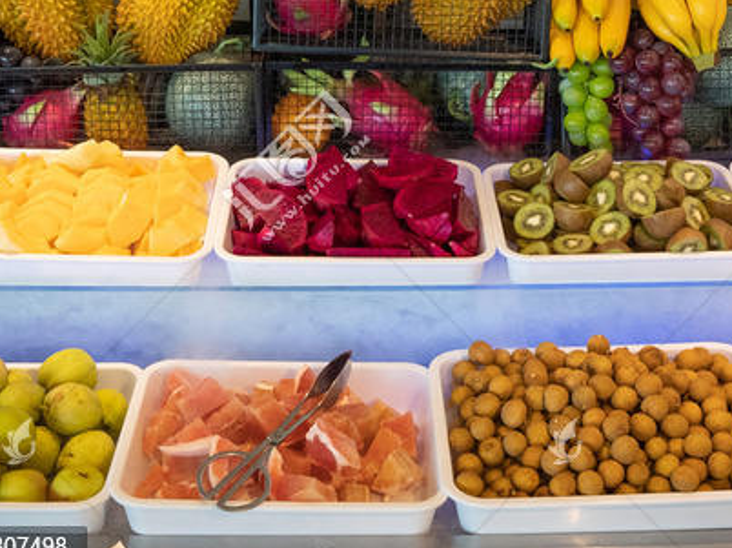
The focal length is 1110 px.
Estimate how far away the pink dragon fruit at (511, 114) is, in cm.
245.9
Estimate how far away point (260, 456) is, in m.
1.693
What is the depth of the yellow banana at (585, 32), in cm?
236.9
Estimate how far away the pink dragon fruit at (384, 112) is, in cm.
244.7
